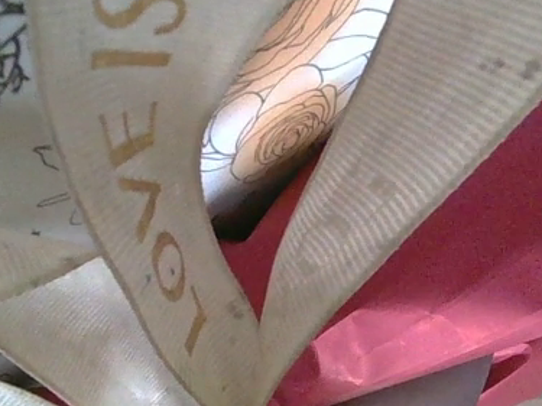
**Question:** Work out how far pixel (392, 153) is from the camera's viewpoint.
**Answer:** Pixel (392, 153) sits about 78 millimeters away.

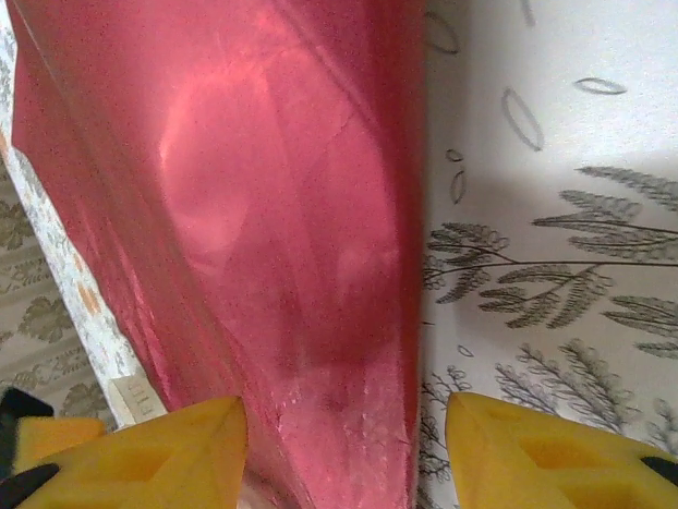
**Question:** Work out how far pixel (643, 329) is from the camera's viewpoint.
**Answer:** Pixel (643, 329) sits about 79 millimeters away.

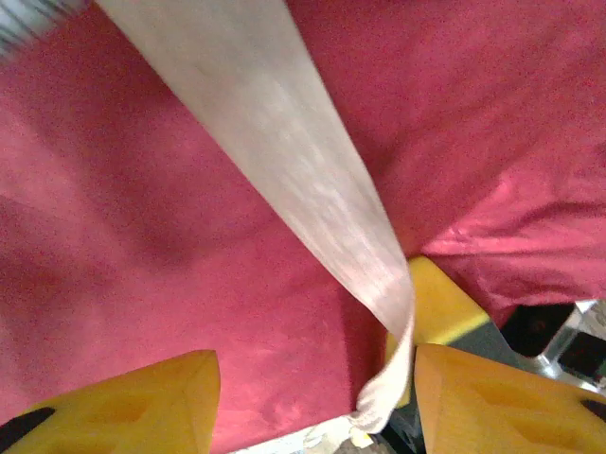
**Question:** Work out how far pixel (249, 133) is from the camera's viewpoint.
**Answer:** Pixel (249, 133) sits about 76 millimeters away.

